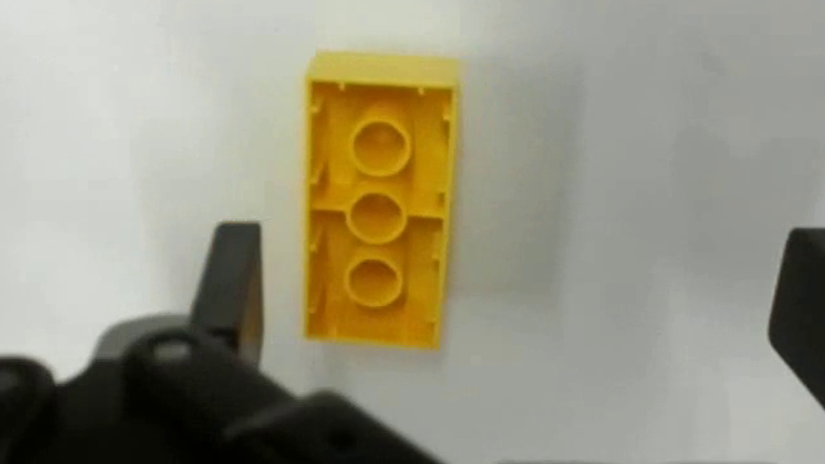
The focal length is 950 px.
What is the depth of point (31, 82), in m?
0.22
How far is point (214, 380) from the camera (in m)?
0.11
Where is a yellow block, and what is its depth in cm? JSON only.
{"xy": [379, 96], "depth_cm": 20.1}
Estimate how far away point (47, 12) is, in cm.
21.6
